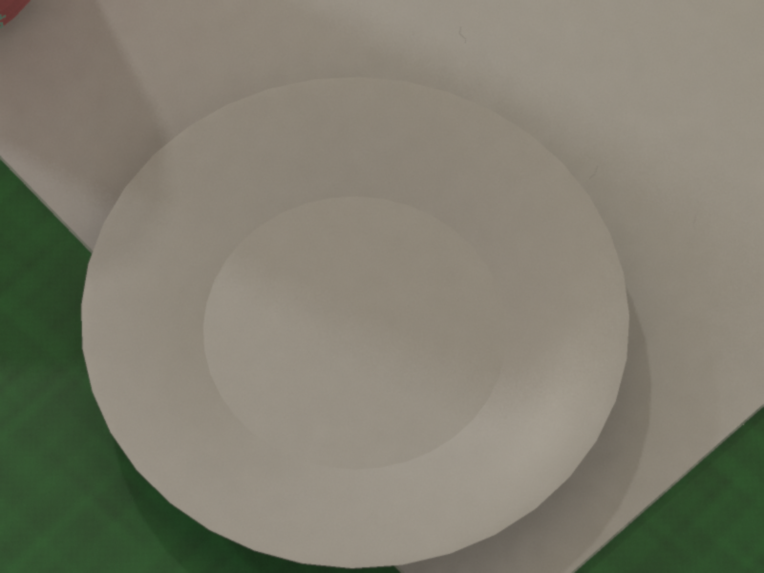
Can you estimate how far the plate at (354, 322) is from the spot at pixel (181, 460)? In centimeters, please. Round it. Number only. 7
What's the straight distance from the spot at pixel (473, 65) over to the spot at pixel (620, 134)? In centimeters, please. Round it. Number only. 5
Say the depth of the plate at (354, 322). In centimeters, please. Round it. Number only. 79
How far off is the spot at pixel (620, 134) from whoever took this picture? In centimeters, please. Round it. Number only. 83
Need depth of the spot at pixel (181, 460) from the camera. In centimeters, please. Round it. Number only. 76
Say the depth of the spot at pixel (241, 163). In centimeters, please. Round it. Number only. 81
